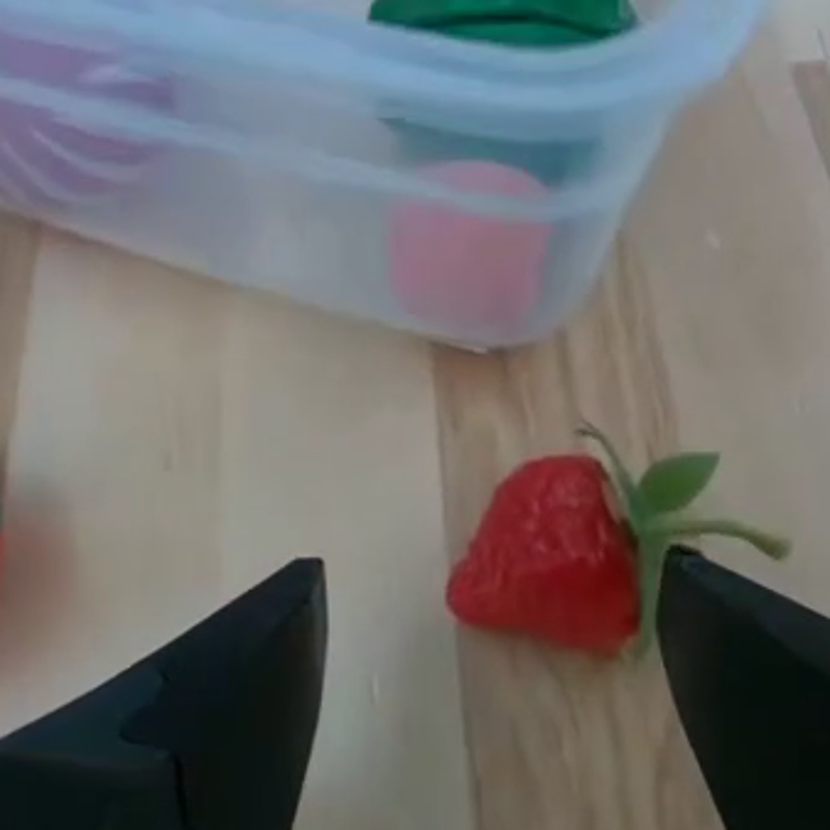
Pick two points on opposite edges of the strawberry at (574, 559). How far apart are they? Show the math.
Real size ≈ 5.2 cm
Endpoints: (470, 625), (713, 472)
Size in the image = √((713 − 470)² + (625 − 472)²) = 287 px
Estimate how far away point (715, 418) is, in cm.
15.3
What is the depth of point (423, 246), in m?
0.118
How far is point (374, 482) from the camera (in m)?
0.153
